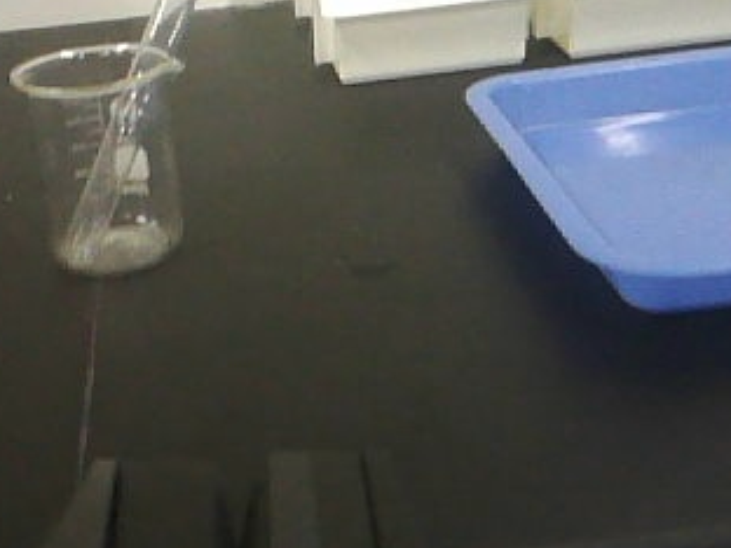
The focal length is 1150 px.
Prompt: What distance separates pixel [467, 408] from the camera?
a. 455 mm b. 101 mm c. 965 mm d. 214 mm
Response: a.

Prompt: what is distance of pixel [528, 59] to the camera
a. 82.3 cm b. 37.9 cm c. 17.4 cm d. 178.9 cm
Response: a.

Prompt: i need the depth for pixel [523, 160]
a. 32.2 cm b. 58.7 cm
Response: b.

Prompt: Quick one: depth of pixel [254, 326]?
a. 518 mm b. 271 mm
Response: a.

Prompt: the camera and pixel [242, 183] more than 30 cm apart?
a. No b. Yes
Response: b.

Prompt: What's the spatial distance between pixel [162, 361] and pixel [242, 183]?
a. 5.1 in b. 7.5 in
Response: b.

